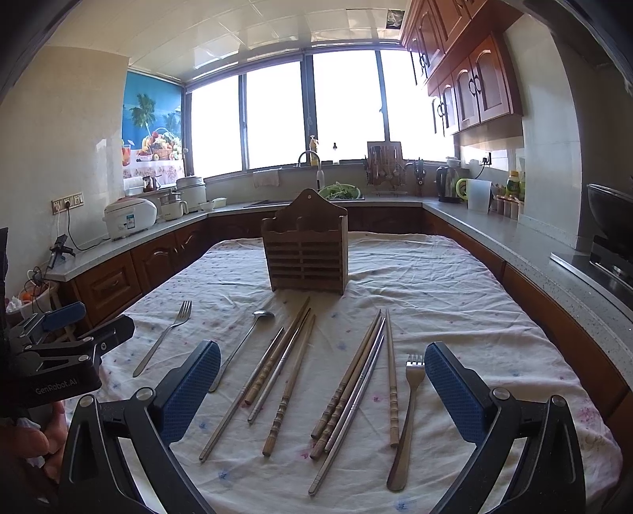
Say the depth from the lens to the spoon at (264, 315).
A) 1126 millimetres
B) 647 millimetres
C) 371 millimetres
C)
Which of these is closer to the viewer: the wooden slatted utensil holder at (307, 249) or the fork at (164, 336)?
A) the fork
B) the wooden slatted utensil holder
A)
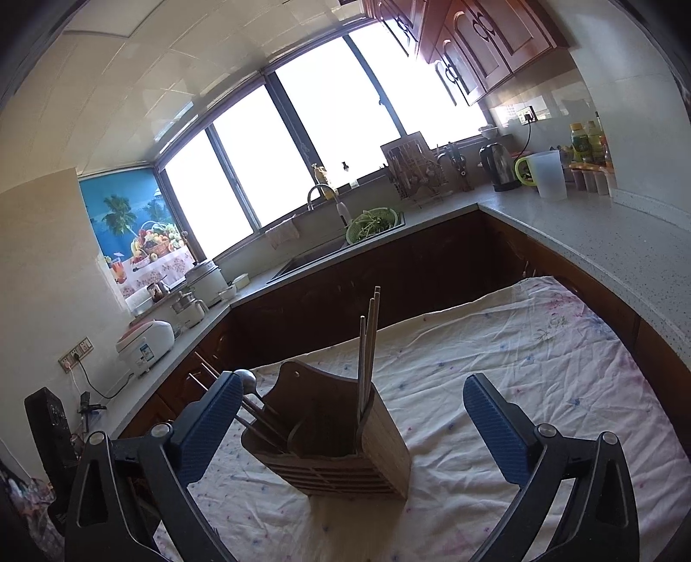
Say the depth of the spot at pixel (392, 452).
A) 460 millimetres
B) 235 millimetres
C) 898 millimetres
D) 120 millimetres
B)
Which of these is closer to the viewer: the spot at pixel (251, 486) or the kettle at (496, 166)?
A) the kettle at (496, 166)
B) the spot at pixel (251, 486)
B)
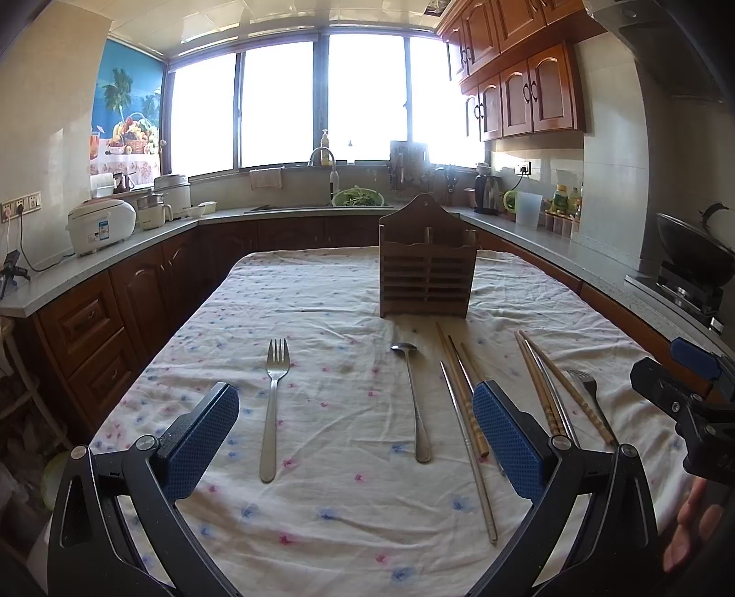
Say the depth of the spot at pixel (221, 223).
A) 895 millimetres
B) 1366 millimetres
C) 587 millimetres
B)
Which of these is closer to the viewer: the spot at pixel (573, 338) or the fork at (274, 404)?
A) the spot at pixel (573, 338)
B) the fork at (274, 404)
B)
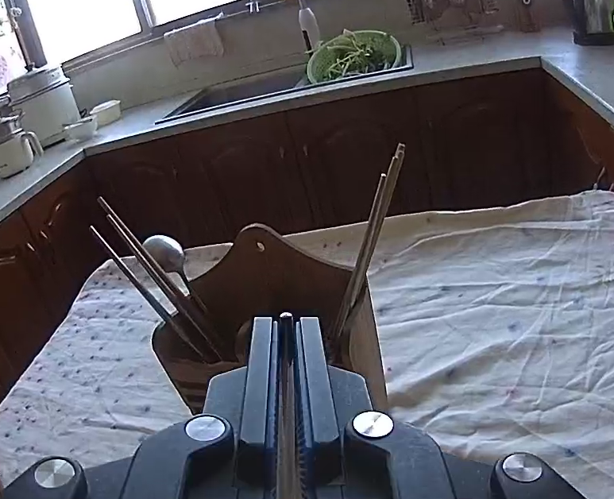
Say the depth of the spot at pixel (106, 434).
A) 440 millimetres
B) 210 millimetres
A)
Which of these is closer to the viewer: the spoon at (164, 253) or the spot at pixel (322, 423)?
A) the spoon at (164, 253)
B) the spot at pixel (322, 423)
B)
